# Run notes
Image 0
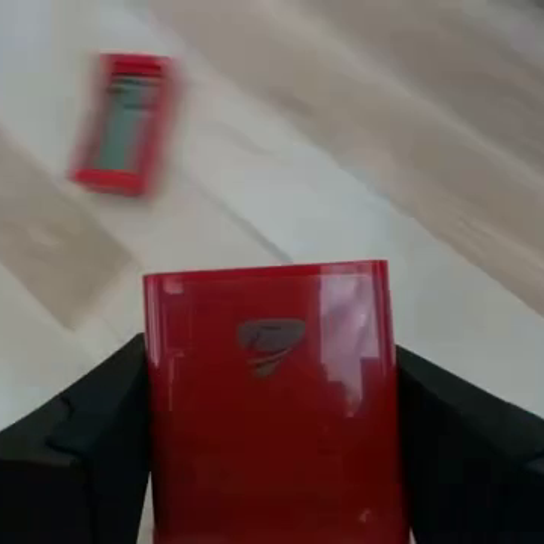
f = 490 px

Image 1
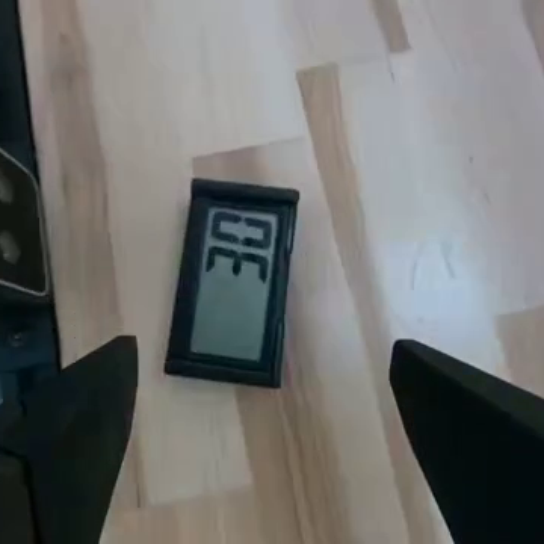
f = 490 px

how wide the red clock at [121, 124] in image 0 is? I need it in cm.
3.4 cm
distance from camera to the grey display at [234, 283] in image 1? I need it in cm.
15.9 cm
